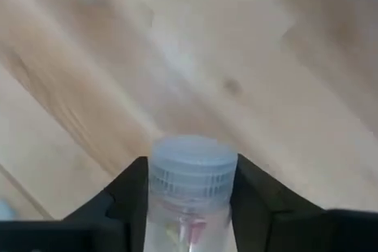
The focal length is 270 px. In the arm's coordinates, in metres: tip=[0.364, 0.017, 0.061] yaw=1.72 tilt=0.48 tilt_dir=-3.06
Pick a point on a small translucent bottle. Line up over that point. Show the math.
Small translucent bottle: at (190, 188)
Going straight down, the gripper lands at: (179, 170)
Offset right in the picture ~ 0.002 m
Offset up in the picture ~ -0.005 m
Picture right, in the arm's axes = (cos(yaw), sin(yaw)) = (cos(1.72), sin(1.72)) = (-0.149, 0.989)
Picture up, in the arm's axes = (-sin(yaw), cos(yaw)) = (-0.989, -0.149)
Move = offset right * picture right + offset up * picture up = 0.002 * (-0.149, 0.989) + (-0.005) * (-0.989, -0.149) = (0.005, 0.003) m
Goal = tip + move = (0.364, 0.017) + (0.005, 0.003) = (0.369, 0.020) m
Length of the move = sqrt(0.005**2 + 0.003**2) = 0.006 m
Lined up to begin with (within 0.02 m)? 0.006 < 0.02, so yes
